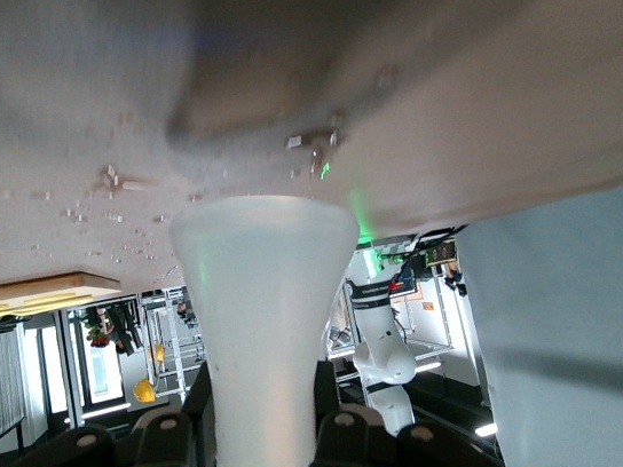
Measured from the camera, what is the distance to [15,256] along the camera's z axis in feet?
0.989

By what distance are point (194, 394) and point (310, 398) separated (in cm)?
3.6

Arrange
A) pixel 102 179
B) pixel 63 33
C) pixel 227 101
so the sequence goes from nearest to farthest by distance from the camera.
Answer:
pixel 63 33, pixel 227 101, pixel 102 179

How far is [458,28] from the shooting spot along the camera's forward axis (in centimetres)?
10.5

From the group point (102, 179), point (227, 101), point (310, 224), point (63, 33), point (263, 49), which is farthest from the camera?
point (102, 179)

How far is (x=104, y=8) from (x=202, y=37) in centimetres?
2.0

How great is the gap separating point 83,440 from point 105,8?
0.097 m

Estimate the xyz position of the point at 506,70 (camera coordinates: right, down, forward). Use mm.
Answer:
(61, -51, 139)

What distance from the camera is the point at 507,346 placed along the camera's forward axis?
79.20 inches

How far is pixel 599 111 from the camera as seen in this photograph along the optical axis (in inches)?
8.71

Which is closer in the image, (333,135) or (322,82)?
(322,82)

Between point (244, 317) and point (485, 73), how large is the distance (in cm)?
10.6

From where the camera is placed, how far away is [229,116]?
13.0 centimetres

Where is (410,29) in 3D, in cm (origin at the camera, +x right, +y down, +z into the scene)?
(2.3, -4.7, 10.1)

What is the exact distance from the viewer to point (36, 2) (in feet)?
0.220

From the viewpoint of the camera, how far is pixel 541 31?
0.116 metres

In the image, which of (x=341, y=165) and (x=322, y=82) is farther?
(x=341, y=165)

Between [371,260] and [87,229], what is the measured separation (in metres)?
1.069

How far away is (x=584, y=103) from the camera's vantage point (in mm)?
200

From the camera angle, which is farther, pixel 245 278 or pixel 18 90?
pixel 245 278

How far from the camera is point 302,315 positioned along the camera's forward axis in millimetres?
139

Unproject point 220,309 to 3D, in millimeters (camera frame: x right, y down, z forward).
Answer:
(-28, 24, 137)

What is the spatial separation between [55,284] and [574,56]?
50.2 cm
